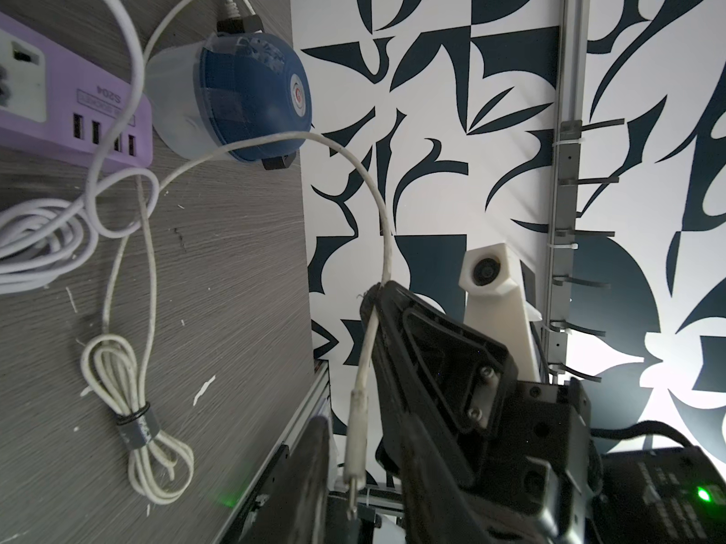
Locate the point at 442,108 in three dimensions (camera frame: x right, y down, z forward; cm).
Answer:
(14.1, -27.2, 53.3)

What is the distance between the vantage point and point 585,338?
1.846 feet

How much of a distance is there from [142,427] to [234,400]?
143 mm

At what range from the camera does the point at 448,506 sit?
63 millimetres

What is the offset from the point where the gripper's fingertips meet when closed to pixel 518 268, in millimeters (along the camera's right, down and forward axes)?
(98, -50, 95)

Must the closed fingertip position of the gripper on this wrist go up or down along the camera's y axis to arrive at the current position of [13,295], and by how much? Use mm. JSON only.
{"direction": "up", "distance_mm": 36}

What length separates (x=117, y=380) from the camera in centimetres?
21.3

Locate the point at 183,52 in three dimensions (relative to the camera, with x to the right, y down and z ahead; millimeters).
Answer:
(-135, -154, 220)

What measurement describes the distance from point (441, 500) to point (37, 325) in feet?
0.750

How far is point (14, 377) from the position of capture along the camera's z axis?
163 mm

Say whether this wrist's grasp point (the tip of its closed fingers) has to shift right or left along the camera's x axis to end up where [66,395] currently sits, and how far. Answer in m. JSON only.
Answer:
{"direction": "left", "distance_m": 0.182}

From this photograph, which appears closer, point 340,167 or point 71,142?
point 71,142

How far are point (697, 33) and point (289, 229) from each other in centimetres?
67.9

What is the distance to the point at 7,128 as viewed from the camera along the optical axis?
134 millimetres

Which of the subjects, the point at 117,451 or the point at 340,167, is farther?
the point at 340,167

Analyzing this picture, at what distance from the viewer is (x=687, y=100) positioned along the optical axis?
467 millimetres

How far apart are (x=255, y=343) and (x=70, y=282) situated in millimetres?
233

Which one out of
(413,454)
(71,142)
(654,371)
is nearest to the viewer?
(413,454)

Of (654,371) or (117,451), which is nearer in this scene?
(117,451)

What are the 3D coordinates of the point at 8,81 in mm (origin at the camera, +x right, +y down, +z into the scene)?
(-161, -81, 133)

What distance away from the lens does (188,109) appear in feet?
0.733

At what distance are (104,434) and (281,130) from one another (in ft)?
0.781

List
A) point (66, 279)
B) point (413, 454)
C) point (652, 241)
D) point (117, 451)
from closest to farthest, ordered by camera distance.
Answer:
point (413, 454), point (66, 279), point (117, 451), point (652, 241)

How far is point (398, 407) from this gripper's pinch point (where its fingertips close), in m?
0.029

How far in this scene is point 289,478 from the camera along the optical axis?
70 mm

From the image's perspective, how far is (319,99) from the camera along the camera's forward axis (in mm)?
568

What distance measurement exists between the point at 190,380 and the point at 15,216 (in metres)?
0.186
